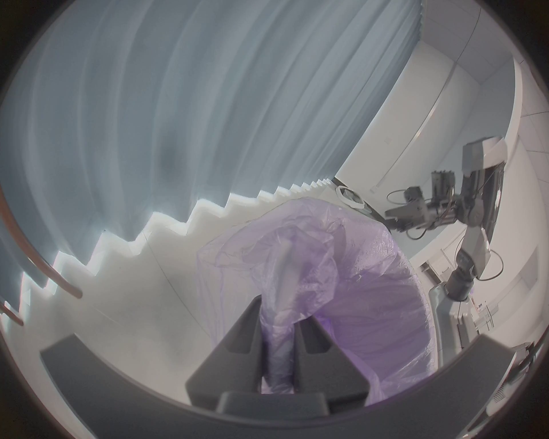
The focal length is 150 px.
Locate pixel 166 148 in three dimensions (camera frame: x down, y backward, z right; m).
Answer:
(-0.217, -0.355, -0.324)

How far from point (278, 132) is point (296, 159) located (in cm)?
27.5

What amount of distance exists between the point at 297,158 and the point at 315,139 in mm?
194

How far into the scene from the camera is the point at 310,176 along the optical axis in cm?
129.9

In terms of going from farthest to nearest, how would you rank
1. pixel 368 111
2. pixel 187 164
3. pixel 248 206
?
pixel 368 111, pixel 248 206, pixel 187 164

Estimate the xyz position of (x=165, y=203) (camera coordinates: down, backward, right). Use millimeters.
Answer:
(-62, -482, -411)

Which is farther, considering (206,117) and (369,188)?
(369,188)

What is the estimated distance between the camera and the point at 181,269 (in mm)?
445

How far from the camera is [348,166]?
6.160ft

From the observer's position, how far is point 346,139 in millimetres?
1310

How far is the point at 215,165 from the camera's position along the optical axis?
0.56 meters

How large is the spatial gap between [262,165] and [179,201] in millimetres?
448

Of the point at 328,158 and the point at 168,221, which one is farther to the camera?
the point at 328,158

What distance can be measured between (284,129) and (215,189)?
435 mm

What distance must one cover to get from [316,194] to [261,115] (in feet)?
3.30

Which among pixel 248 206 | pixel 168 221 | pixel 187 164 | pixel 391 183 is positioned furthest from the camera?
pixel 391 183

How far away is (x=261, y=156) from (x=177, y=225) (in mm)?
514

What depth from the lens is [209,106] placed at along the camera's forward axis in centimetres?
32.3

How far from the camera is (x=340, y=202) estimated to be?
156.7 centimetres

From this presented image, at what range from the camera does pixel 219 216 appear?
69.2 centimetres

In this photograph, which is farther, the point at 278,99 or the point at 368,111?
the point at 368,111

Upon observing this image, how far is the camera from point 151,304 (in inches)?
12.68

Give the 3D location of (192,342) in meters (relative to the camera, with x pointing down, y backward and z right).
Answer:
(0.344, -0.308, -0.230)
